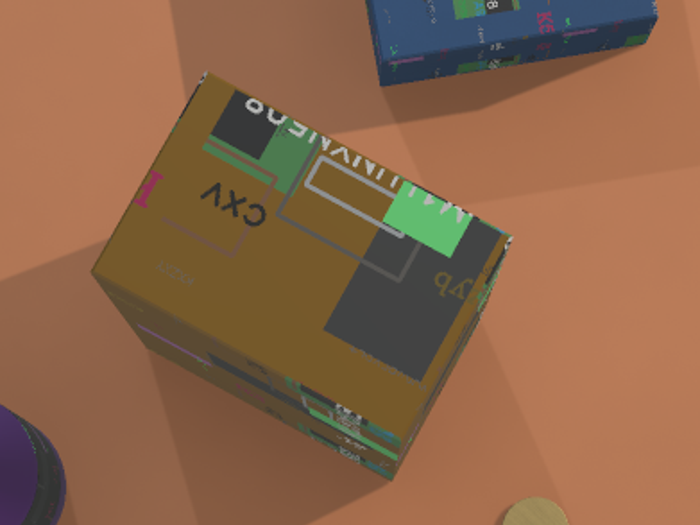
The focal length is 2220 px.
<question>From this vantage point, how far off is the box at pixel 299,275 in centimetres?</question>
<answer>59.9 cm.</answer>
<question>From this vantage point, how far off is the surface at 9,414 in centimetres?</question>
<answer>67.7 cm.</answer>
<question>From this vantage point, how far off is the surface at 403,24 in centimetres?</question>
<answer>74.1 cm.</answer>
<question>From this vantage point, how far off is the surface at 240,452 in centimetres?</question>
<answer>75.4 cm.</answer>
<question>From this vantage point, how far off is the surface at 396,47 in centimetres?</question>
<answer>73.9 cm.</answer>
